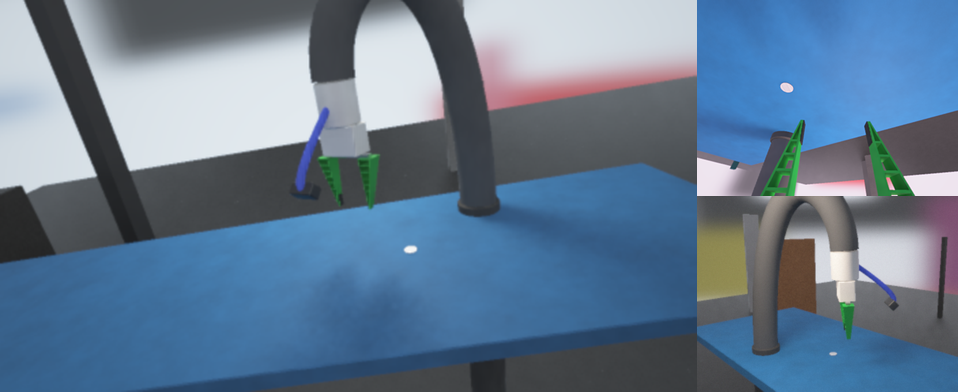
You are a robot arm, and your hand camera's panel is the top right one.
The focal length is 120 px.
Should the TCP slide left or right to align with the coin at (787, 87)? left
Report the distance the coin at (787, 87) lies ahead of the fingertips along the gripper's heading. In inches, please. 3.7
